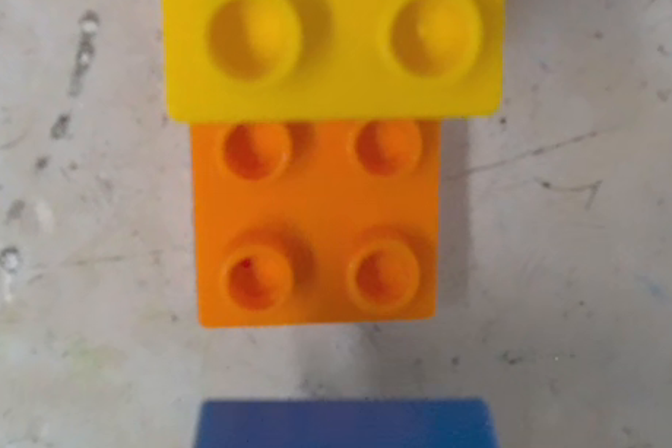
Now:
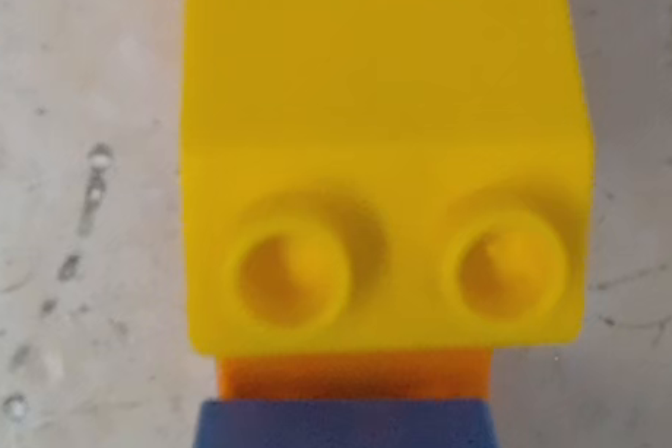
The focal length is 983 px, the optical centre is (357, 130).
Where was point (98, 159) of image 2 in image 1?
[87, 25]
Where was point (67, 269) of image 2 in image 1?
[59, 128]
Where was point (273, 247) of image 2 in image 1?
[236, 10]
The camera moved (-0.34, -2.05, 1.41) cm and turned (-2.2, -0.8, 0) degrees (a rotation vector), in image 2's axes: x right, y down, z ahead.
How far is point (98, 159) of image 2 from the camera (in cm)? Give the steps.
In image 1: (87, 25)
Lens distortion: small, but non-square pixels can throw off triangulation
Depth ≈ 11.2 cm
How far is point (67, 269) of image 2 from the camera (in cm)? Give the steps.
In image 1: (59, 128)
Lens distortion: small, but non-square pixels can throw off triangulation
Depth ≈ 11.6 cm
